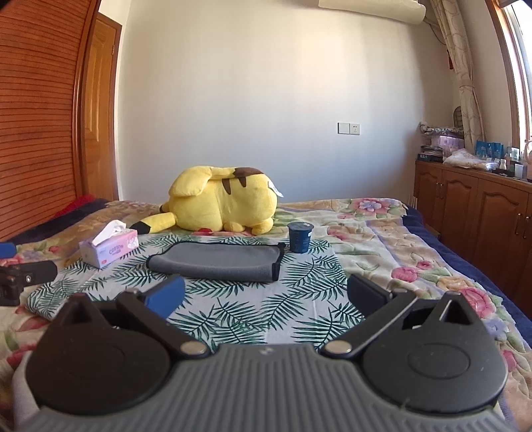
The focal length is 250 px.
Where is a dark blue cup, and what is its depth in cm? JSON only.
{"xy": [300, 231], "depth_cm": 60.2}
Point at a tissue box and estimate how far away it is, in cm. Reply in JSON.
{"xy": [119, 245], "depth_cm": 54.8}
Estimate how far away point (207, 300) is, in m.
0.414
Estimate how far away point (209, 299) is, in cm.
42.0
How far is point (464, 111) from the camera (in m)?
1.195
